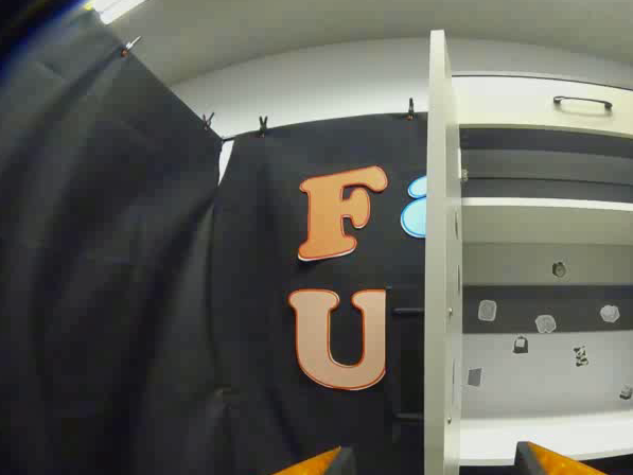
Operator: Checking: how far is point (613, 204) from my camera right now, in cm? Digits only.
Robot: 42.0
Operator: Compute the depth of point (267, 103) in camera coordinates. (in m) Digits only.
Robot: 1.467
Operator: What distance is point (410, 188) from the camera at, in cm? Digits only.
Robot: 100.4
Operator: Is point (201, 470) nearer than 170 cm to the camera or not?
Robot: yes
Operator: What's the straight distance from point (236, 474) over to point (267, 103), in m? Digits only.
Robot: 1.645
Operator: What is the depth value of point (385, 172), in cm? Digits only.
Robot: 106.7
